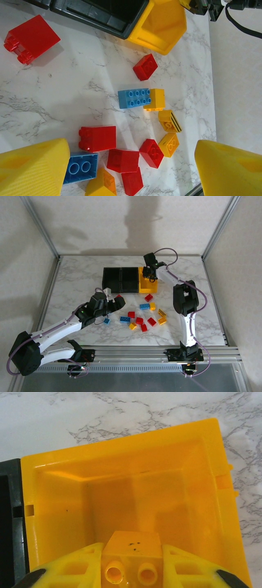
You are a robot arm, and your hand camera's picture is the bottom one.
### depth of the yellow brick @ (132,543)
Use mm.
91

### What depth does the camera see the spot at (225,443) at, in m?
0.155

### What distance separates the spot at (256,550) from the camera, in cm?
14.4

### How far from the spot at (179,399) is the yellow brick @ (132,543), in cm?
15.4

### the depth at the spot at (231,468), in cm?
8.5

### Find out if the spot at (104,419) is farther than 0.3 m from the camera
no

